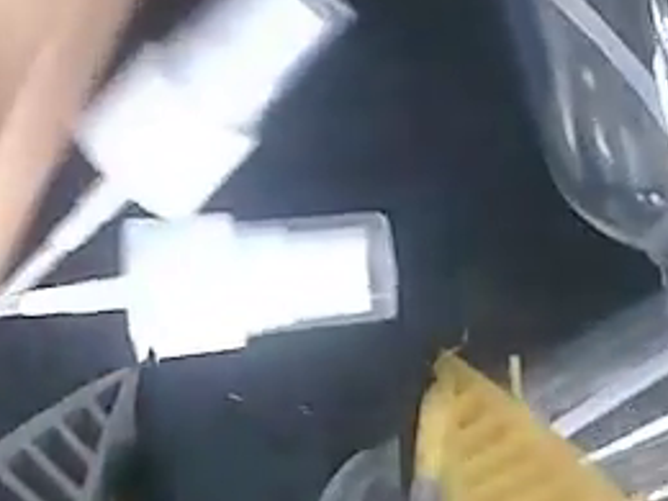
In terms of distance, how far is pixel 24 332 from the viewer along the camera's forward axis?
0.694 ft

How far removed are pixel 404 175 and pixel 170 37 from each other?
0.05m

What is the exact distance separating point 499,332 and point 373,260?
0.104 feet

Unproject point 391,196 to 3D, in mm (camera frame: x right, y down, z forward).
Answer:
(10, -9, 201)

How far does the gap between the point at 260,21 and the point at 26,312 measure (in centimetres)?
7.1

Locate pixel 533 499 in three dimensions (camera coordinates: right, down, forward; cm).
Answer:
(1.9, 2.4, 11.2)

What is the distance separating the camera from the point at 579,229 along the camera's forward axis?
20.4cm

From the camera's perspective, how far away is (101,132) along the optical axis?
17.7cm

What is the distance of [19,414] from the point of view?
218mm

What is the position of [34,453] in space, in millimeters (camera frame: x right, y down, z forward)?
(-29, 20, 113)

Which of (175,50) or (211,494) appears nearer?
(175,50)

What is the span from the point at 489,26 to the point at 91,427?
0.344 feet

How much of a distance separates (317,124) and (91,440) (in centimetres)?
9.1

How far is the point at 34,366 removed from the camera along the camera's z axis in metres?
0.21

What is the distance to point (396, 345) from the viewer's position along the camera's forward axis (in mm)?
211

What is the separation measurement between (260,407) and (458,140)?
61mm

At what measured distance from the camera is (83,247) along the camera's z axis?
204 mm

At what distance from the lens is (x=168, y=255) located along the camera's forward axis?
0.19 meters

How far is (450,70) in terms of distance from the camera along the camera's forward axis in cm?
19.4
